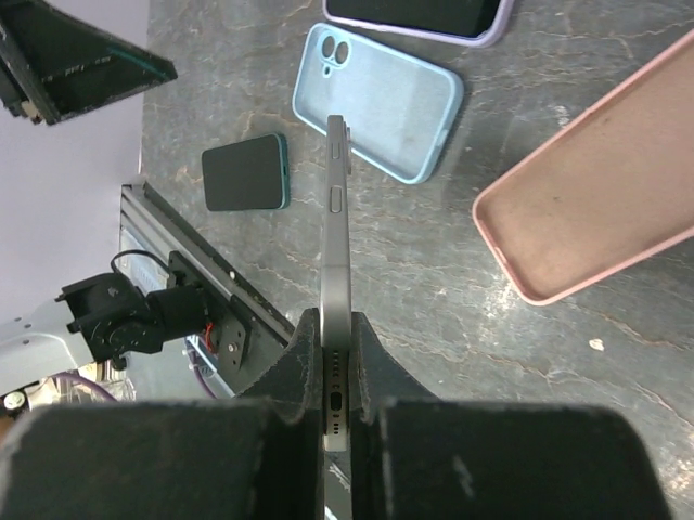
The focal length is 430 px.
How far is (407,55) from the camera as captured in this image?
0.283 meters

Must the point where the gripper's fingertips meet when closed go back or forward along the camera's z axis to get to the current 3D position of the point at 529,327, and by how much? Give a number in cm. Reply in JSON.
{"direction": "forward", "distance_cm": 10.6}

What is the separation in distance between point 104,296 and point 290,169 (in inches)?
9.40

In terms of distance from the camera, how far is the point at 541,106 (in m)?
0.234

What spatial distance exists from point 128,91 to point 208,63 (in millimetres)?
222

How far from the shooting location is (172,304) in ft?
1.611

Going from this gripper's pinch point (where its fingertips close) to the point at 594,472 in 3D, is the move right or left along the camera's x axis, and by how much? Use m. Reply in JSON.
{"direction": "right", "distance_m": 0.020}

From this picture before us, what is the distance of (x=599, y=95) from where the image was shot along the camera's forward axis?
0.701 ft

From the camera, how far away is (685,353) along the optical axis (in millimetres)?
203

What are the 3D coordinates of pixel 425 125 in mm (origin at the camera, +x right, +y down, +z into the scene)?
(54, -92, 286)

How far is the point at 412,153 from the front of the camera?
296 millimetres

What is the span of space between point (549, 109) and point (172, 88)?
47.5 centimetres

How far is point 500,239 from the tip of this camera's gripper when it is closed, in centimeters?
15.1

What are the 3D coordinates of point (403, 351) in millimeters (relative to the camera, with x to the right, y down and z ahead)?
(45, 70, 327)

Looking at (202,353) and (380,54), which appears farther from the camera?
(202,353)

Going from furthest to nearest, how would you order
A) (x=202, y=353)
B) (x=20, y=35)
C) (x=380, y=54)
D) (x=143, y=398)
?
(x=143, y=398), (x=202, y=353), (x=380, y=54), (x=20, y=35)

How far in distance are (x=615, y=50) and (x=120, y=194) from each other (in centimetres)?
72.7

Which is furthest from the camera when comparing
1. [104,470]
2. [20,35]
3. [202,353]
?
[202,353]

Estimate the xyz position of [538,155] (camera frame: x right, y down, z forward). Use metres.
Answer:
(0.106, -0.058, 0.231)

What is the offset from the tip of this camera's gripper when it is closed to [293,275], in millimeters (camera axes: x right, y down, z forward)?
(-48, -7, 263)

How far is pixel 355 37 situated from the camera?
31.0cm

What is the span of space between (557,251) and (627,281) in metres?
0.036

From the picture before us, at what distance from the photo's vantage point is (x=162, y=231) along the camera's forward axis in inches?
24.37

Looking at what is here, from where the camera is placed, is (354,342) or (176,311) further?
(176,311)

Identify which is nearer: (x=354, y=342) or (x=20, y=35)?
(x=354, y=342)

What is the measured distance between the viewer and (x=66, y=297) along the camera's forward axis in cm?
42.6

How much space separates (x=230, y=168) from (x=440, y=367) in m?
0.297
